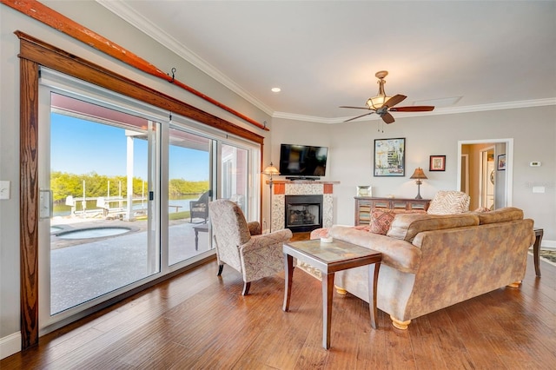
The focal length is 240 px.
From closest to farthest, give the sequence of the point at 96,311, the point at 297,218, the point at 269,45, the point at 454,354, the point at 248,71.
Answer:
the point at 454,354 < the point at 96,311 < the point at 269,45 < the point at 248,71 < the point at 297,218

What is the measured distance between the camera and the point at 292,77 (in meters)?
3.88

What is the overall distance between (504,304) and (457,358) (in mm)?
1282

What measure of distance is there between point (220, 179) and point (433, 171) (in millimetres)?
4643

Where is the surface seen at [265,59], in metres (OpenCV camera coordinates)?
(-0.17, -1.71, 3.31)

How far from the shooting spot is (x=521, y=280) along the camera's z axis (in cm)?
280

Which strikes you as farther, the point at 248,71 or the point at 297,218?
the point at 297,218

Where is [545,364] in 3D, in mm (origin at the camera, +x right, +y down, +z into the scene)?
(1809, 1215, 1646)

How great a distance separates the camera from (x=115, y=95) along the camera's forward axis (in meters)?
2.33

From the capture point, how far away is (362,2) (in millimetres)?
2230

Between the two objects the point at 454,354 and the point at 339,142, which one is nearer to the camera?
the point at 454,354

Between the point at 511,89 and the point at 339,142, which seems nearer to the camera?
the point at 511,89

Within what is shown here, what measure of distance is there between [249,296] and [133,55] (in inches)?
108

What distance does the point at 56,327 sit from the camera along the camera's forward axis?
196 cm

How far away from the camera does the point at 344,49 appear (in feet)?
9.89

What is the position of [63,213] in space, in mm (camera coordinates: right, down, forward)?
(-1882, 248, 2137)

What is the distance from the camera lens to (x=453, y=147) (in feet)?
17.4

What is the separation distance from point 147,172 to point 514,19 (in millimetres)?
4195

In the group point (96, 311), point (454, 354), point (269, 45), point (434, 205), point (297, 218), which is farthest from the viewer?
point (297, 218)

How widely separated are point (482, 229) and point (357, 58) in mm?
2469

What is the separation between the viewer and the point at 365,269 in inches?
88.4

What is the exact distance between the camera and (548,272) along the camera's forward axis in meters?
3.33

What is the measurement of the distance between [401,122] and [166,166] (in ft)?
17.0
